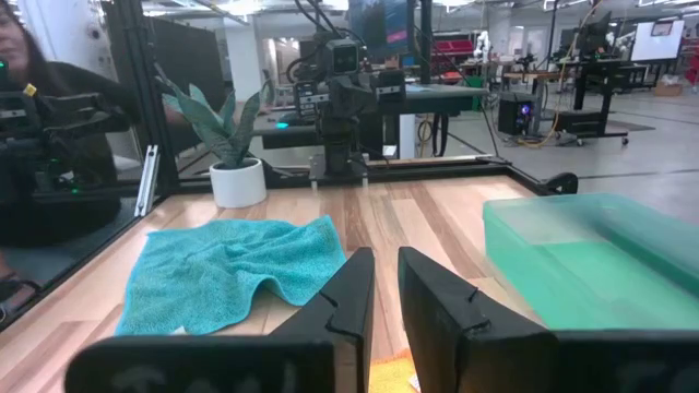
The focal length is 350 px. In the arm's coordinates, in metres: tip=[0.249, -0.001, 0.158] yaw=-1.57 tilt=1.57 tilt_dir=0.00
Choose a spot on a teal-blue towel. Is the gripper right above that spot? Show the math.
Teal-blue towel: at (218, 268)
Going straight down, the gripper lands: below the picture
Gap right in the picture ≈ -0.161 m
Gap up in the picture ≈ 0.254 m
Picture right, in the arm's axes = (cos(yaw), sin(yaw)) = (cos(-1.57), sin(-1.57)) = (0.001, -1.000)
Picture up, in the arm's axes = (-sin(yaw), cos(yaw)) = (1.000, 0.001)
Move = gap right × picture right + gap up × picture up = -0.161 × (0.001, -1.000) + 0.254 × (1.000, 0.001) = (0.254, 0.161) m
Goal = tip + move = (0.249, -0.001) + (0.254, 0.161) = (0.503, 0.160) m
Length of the move = √(0.254² + 0.161²) = 0.301 m
Lined up (within 0.02 m)? 0.301 ≥ 0.02, so no
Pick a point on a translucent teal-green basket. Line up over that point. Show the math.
Translucent teal-green basket: at (591, 255)
Going straight down, the gripper lands: below the picture
Gap right in the picture ≈ 0.285 m
Gap up in the picture ≈ 0.282 m
Picture right, in the arm's axes = (cos(yaw), sin(yaw)) = (cos(-1.57), sin(-1.57)) = (0.001, -1.000)
Picture up, in the arm's axes = (-sin(yaw), cos(yaw)) = (1.000, 0.001)
Move = gap right × picture right + gap up × picture up = 0.285 × (0.001, -1.000) + 0.282 × (1.000, 0.001) = (0.282, -0.285) m
Goal = tip + move = (0.249, -0.001) + (0.282, -0.285) = (0.531, -0.286) m
Length of the move = √(0.282² + (-0.285)²) = 0.401 m
Lined up to begin with (within 0.02 m)? 0.401 ≥ 0.02, so no
